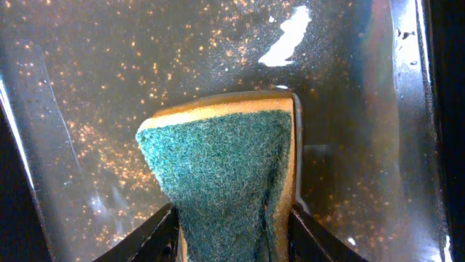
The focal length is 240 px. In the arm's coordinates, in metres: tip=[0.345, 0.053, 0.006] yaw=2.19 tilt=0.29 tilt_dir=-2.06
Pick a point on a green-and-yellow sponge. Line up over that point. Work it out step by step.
Green-and-yellow sponge: pixel (217, 160)
Spot straight below the gripper: (229, 216)
Offset right in the picture ~ -0.004 m
Offset up in the picture ~ 0.026 m
Picture right, in the arm's axes = (cos(yaw), sin(yaw)) = (cos(2.19), sin(2.19)) = (-0.580, 0.814)
Picture up, in the arm's axes = (-sin(yaw), cos(yaw)) = (-0.814, -0.580)
Move = offset right * picture right + offset up * picture up = -0.004 * (-0.580, 0.814) + 0.026 * (-0.814, -0.580) = (-0.019, -0.018) m
Goal = tip + move = (0.345, 0.053) + (-0.019, -0.018) = (0.326, 0.035) m
Distance to move = sqrt((-0.019)**2 + (-0.018)**2) = 0.026 m
Lined up before the move (within 0.02 m)? 0.026 >= 0.02, so no
